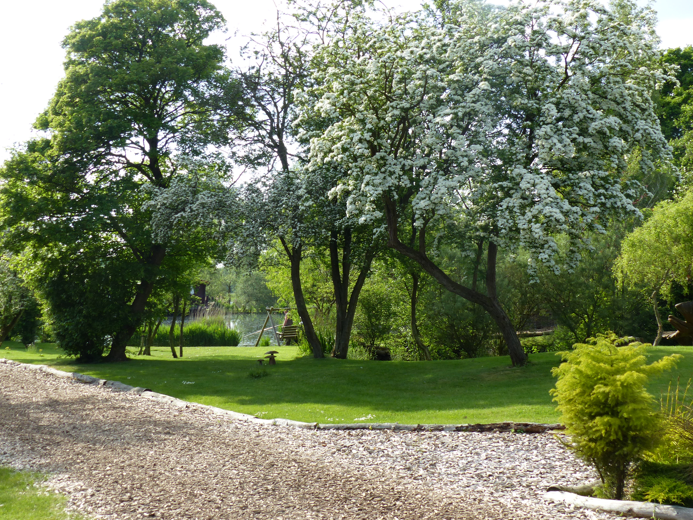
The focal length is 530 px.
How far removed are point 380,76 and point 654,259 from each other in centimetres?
882

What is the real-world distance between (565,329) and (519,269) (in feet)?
8.53

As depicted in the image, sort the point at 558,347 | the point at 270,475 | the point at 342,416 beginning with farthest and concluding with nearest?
1. the point at 558,347
2. the point at 342,416
3. the point at 270,475

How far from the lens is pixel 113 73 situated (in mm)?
17354

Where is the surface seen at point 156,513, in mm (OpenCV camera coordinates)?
(-1693, 2259, 4686)

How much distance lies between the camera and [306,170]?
15.8 metres

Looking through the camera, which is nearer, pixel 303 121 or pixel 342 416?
pixel 342 416

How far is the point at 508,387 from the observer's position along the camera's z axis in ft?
37.3

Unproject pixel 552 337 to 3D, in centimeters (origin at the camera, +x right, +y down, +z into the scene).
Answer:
(768, 289, 1969)

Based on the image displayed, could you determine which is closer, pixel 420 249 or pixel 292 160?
pixel 420 249

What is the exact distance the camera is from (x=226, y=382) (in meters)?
13.4

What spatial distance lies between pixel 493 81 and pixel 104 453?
33.4ft

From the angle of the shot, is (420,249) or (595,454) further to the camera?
(420,249)

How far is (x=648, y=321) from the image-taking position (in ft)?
59.3

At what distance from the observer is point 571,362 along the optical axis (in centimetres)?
509

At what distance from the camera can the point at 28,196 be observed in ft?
54.0

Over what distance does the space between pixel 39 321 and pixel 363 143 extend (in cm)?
2001

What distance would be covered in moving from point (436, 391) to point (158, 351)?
17639 millimetres

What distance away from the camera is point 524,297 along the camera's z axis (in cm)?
1781

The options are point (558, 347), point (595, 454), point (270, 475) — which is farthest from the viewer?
point (558, 347)

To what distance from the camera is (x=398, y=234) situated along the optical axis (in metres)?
17.7

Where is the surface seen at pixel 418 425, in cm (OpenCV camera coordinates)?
(106, 247, 784)

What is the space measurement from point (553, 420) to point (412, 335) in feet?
40.4
